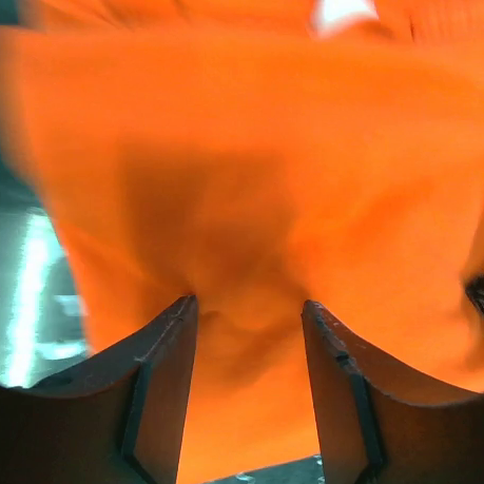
The lateral shift required before the jaws line up with the orange cloth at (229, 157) is 9 mm to the left.
In the pointing direction, the distance still to close between the jaws and the orange cloth is 50 mm.
